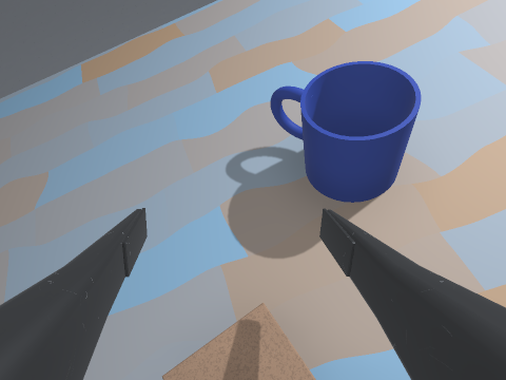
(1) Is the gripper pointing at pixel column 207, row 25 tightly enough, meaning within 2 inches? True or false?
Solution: False.
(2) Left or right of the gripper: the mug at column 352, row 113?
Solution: Right.
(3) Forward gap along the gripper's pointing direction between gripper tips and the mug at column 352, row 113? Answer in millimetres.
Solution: 121 millimetres.
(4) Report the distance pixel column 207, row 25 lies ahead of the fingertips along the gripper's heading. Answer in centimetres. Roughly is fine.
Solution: 35 centimetres.
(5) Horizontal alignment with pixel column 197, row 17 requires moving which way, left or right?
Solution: Left.
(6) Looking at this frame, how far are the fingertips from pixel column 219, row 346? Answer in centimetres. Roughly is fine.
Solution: 9 centimetres.
